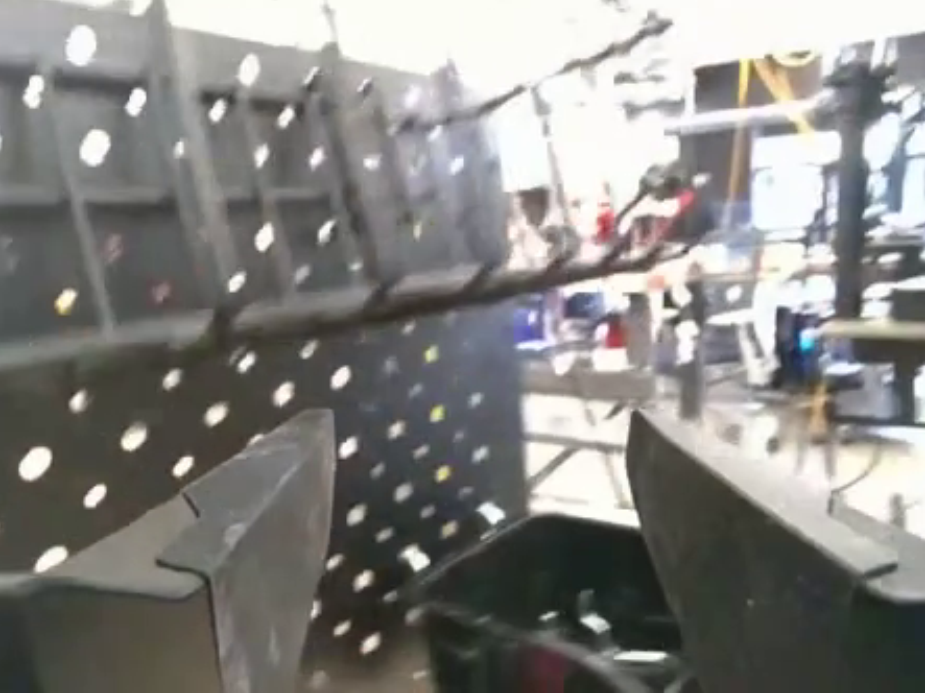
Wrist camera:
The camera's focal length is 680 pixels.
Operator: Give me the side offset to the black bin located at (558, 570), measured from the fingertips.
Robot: right 0.046 m
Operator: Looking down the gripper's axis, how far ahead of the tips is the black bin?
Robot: 0.158 m
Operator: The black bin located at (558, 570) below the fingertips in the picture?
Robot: yes
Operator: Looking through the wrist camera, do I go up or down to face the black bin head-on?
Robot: down
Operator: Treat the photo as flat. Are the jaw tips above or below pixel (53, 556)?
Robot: above
